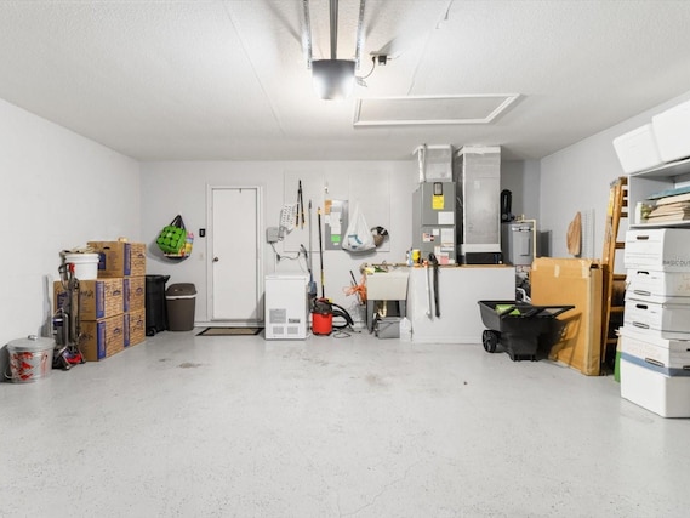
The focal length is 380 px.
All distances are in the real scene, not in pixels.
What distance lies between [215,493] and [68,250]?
3.66 meters

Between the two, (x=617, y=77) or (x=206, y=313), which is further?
(x=206, y=313)

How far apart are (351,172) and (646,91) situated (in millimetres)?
3531

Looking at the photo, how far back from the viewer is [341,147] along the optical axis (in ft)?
16.7

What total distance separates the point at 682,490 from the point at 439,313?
300 cm

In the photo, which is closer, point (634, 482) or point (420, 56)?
point (634, 482)

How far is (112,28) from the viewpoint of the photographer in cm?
225

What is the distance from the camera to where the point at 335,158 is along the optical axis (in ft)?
18.7

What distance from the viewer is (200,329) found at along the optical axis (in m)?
5.62

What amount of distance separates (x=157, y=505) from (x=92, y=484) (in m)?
0.41

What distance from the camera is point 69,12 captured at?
2087mm

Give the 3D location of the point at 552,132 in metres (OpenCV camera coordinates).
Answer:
(2.41, -1.48, 4.53)

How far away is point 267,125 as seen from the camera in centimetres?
416

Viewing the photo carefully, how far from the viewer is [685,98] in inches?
134

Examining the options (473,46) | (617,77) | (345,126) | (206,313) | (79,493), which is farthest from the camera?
(206,313)

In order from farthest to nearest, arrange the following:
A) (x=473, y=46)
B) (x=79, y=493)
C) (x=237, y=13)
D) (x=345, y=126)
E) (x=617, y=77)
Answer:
(x=345, y=126) → (x=617, y=77) → (x=473, y=46) → (x=237, y=13) → (x=79, y=493)

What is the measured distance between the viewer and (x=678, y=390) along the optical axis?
8.83ft

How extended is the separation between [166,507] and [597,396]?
3.15 m

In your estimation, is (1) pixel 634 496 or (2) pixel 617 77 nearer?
(1) pixel 634 496

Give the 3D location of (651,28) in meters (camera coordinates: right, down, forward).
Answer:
(1.87, -1.41, 2.39)

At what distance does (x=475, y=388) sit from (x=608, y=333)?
1520mm

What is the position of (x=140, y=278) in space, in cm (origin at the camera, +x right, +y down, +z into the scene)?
(-269, 25, 483)

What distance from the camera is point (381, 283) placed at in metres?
5.03
